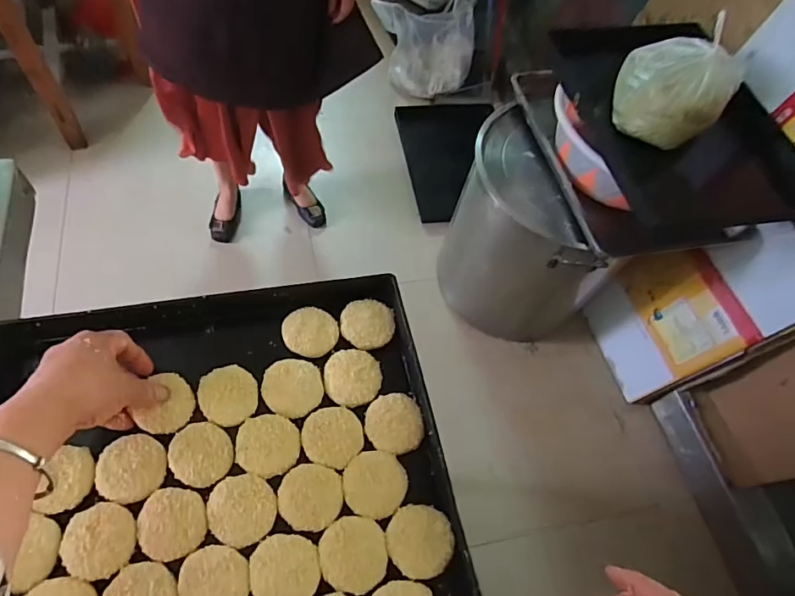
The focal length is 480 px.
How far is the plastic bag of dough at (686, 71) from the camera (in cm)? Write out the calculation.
Edge pixels: (612, 121), (743, 64)
Physical size ≈ 29.4 cm
Apparent size = sqrt((743 - 612)^2 + (121 - 64)^2) = 143 px
Depth = focal length * physical size / apparent size = 480 * 29.4 / 143 = 98.7 cm
